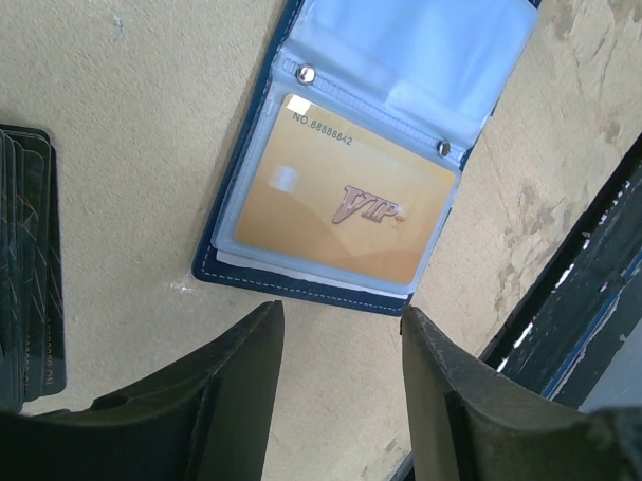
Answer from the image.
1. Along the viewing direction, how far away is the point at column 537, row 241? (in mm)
The range from the camera to the point at column 537, row 241 is 250 mm.
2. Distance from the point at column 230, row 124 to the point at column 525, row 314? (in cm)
As the crow flies, the point at column 525, row 314 to the point at column 230, row 124 is 21.1 cm.
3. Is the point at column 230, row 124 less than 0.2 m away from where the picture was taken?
yes
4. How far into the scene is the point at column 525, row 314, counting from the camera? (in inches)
The point at column 525, row 314 sits 10.6 in from the camera.
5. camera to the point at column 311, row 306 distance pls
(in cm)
Relative to the camera, the point at column 311, row 306 sits at a depth of 19.7 cm.
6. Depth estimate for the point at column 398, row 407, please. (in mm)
The range from the camera to the point at column 398, row 407 is 244 mm.
